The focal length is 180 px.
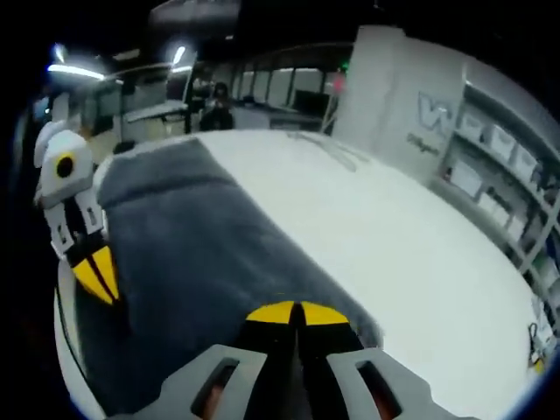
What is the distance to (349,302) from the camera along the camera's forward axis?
198mm

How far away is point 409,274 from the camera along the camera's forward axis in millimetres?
253

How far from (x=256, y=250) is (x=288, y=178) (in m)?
0.253

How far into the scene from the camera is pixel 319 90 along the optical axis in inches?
133.54

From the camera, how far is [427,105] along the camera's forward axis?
5.312 feet

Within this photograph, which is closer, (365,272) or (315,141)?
(365,272)

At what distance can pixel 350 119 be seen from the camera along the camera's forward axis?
244.1cm

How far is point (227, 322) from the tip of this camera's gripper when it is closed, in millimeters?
90

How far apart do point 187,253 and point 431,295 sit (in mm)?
368

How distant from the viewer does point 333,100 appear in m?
2.386

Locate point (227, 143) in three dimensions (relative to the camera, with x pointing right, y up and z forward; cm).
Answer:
(-22.6, 27.0, 60.8)

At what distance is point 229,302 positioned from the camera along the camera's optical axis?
0.171m

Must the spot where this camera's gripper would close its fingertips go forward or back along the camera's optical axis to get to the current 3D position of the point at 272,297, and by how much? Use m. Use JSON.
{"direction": "forward", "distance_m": 0.060}

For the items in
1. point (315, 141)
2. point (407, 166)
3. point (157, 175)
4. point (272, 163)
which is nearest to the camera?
point (157, 175)

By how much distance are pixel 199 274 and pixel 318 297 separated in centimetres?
13.9

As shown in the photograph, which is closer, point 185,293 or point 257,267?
point 185,293

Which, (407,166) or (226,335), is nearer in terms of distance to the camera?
(226,335)

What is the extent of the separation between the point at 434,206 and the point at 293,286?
25.74 inches

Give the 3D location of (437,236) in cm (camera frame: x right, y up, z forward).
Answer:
(38.3, -4.9, 37.4)

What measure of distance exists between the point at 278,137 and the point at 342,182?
1.461 ft

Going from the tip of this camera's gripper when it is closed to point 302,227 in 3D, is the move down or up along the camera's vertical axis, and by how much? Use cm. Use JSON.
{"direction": "up", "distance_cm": 3.9}

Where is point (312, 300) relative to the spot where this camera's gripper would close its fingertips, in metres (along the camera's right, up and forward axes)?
(0.013, -0.037, 0.066)

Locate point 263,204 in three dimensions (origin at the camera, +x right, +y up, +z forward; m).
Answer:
(-0.048, 0.024, 0.331)

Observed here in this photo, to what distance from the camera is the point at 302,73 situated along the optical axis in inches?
137.54

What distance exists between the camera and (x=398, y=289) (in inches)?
8.85

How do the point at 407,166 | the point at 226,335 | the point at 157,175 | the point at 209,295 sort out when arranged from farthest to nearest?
the point at 407,166 > the point at 157,175 > the point at 209,295 > the point at 226,335

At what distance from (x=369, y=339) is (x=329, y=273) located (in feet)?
0.334
